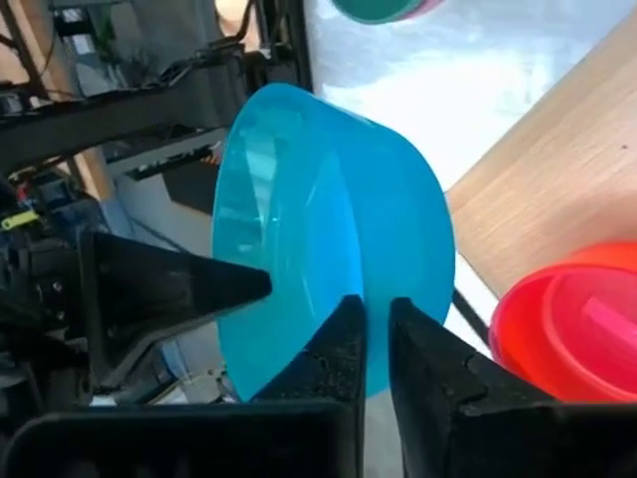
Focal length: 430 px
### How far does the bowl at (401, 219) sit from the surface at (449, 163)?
357 mm

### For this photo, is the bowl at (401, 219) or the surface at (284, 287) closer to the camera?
the bowl at (401, 219)

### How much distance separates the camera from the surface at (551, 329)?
234 mm

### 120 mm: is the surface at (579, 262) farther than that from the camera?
yes

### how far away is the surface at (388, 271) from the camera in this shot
103 mm

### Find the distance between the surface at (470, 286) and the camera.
270 mm

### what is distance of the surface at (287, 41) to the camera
510 mm

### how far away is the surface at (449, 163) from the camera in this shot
441 mm

